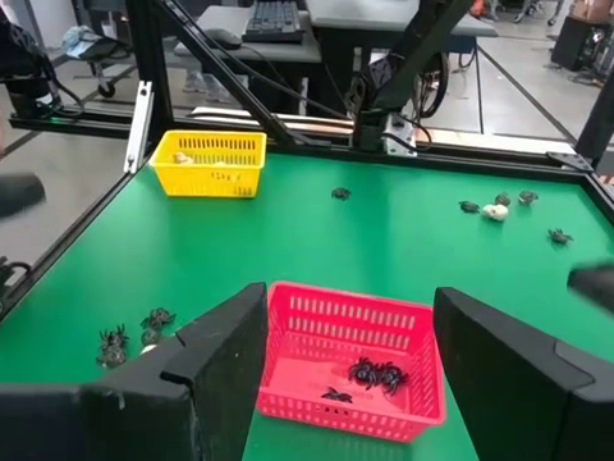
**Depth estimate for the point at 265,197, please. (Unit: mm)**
Around 615 mm.

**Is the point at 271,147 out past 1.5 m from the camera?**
No

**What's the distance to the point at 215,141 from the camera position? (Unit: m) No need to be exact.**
Estimated at 0.65 m.

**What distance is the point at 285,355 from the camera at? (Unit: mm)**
I'd estimate 390 mm.

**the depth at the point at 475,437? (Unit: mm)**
83 mm.

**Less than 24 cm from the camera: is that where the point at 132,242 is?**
No

